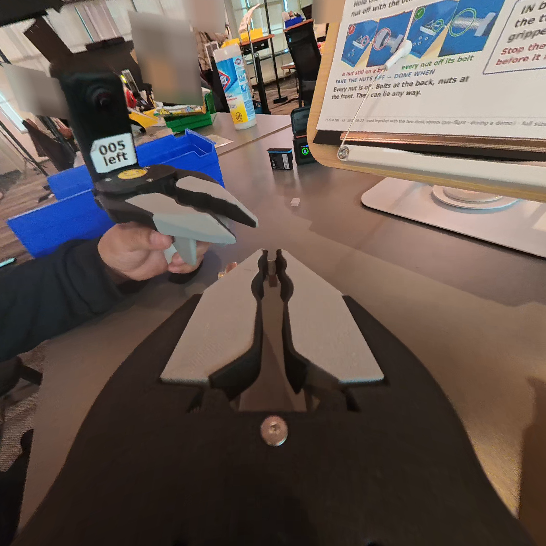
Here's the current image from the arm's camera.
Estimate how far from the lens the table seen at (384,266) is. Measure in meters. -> 0.239
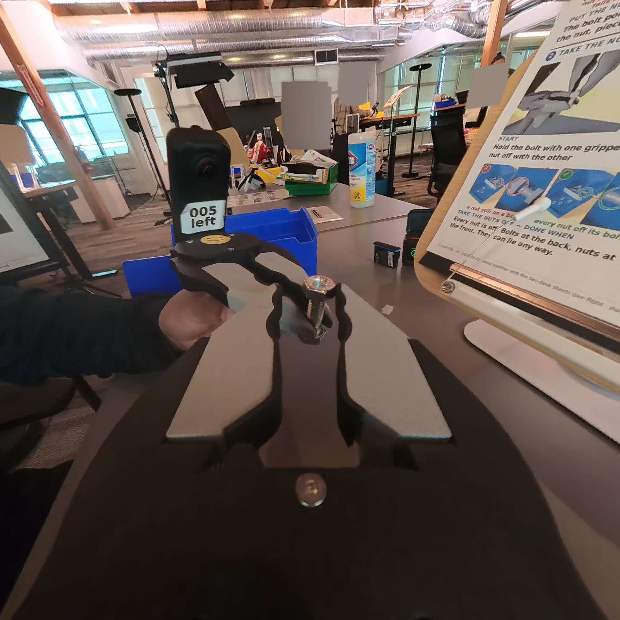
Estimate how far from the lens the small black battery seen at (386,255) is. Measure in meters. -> 0.489
